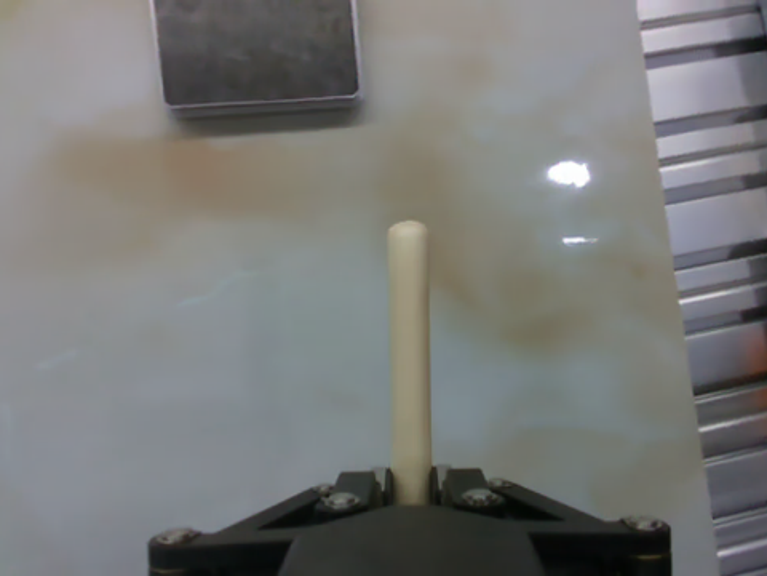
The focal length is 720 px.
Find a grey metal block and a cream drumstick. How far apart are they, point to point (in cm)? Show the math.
Grey metal block: at (254, 58), depth ≈ 37.2 cm
Cream drumstick: at (406, 360), depth ≈ 15.9 cm
Gap across the image ≈ 15.6 cm
Depth gap = 37.2 − 15.9 = 21.3 cm
Straight-line distance = √(gap across the image² + depth gap²) = √(15.6² + 21.3²) = 26.4 cm
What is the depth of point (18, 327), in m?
0.380
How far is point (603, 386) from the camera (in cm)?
42.7
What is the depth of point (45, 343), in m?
0.383
